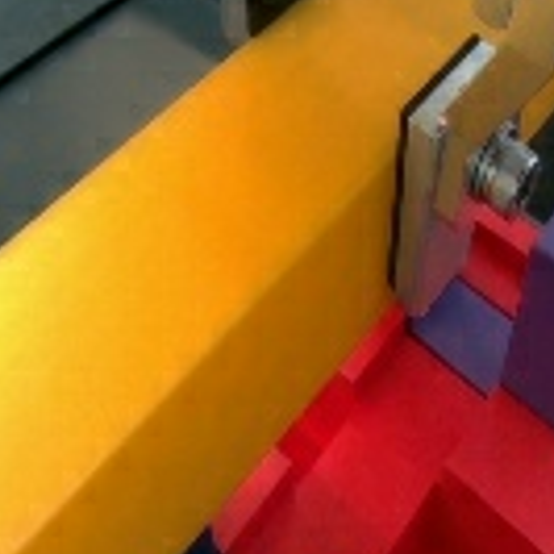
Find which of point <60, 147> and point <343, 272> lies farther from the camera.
Point <60, 147>.
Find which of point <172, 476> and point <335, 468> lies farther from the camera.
Point <335, 468>.
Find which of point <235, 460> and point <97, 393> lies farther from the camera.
Point <235, 460>.
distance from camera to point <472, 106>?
10.6 cm.
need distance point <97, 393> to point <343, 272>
4.7 cm.
